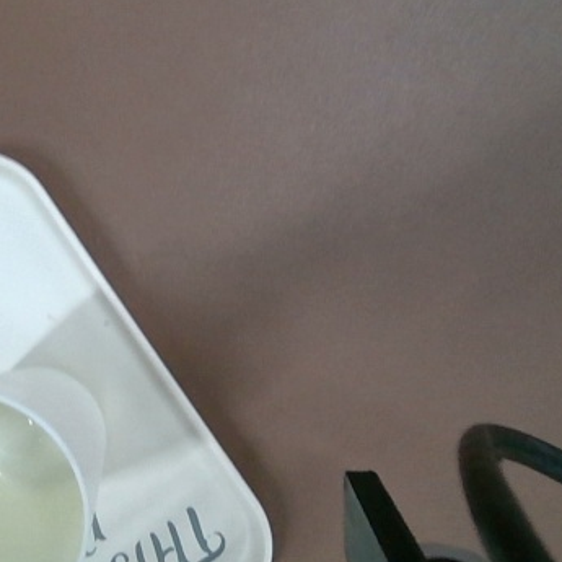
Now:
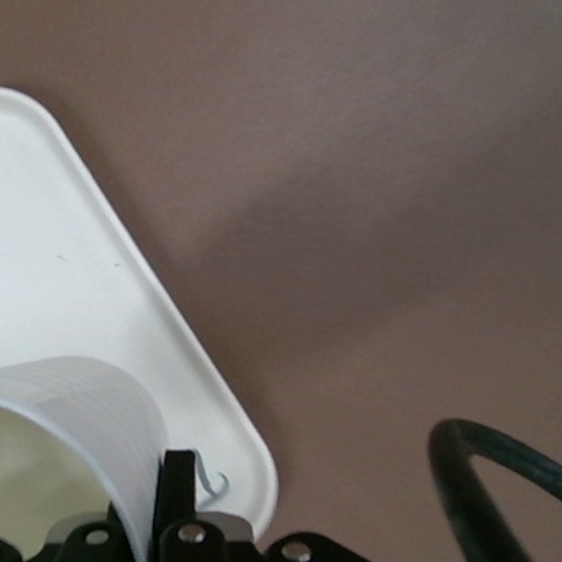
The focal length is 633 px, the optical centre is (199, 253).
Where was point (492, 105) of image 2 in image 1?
[483, 148]
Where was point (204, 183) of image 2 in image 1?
[190, 238]
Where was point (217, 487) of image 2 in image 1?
[214, 546]
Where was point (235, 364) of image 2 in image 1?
[227, 419]
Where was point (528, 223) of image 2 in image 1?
[525, 268]
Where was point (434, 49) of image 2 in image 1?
[420, 94]
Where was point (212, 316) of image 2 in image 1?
[203, 372]
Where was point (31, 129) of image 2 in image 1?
[16, 190]
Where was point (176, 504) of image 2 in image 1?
on the gripper
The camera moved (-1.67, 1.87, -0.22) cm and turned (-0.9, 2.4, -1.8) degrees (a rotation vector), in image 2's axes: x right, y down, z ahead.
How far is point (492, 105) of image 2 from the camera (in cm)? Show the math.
Same point in image 1: (483, 148)
Lens distortion: small
Without the rotation = (483, 148) rotated by (0.9, -2.4, 1.8) degrees = (456, 148)
Disparity in y = 148 − 105 = 43 px
Pixels from centre = 148 − 253 = -105 px
Depth = (focal length × move down − pixels from centre × move ahead) / disparity = (633 × 1.87 − (-105) × (-0.22)) / 43 = (1183.71 − 23.1) / 43 = 1160.61 / 43 = 27.0 cm
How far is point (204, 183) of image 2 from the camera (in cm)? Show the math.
Same point in image 1: (190, 238)
Lens distortion: small
Without the rotation = (190, 238) rotated by (0.9, -2.4, 1.8) degrees = (164, 227)
Disparity in y = 227 − 183 = 44 px
Pixels from centre = 227 − 253 = -26 px
Depth = (focal length × move down − pixels from centre × move ahead) / disparity = (633 × 1.87 − (-26) × (-0.22)) / 44 = (1183.71 − 5.72) / 44 = 1177.99 / 44 = 26.8 cm
